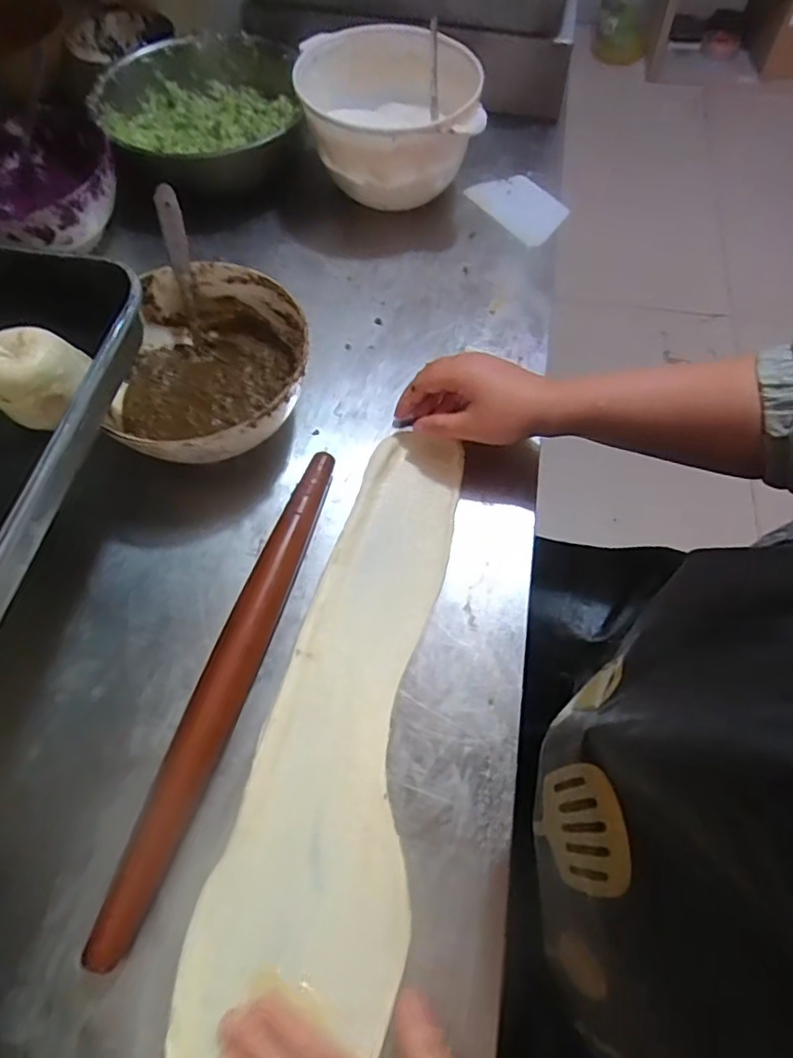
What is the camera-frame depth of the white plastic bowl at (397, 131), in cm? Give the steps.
Edge pixels: (292, 84), (484, 84)
Physical span across the view ~ 20.1 cm
Span in the image = 484 - 292 = 192 px
Focal length ~ 610 px
Distance = focal length * physical span / span in the image = 610 * 20.1 / 192 = 63.9 cm
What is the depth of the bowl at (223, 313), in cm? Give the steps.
Edge pixels: (112, 401), (297, 401)
Physical span across the view ~ 15.4 cm
Span in the image = 297 - 112 = 185 px
Distance = focal length * physical span / span in the image = 610 * 15.4 / 185 = 50.8 cm
